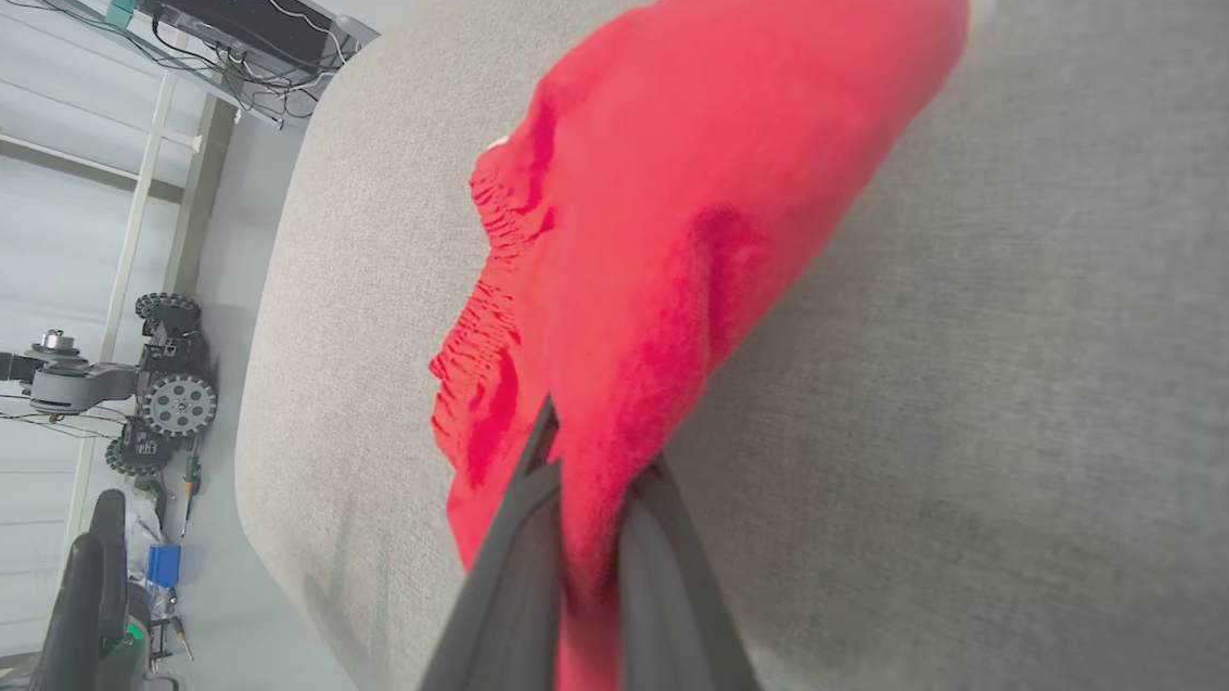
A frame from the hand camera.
Exceeds 0.54 meters in width: the treaded wheel at (x=181, y=399)? (Y/N)
N

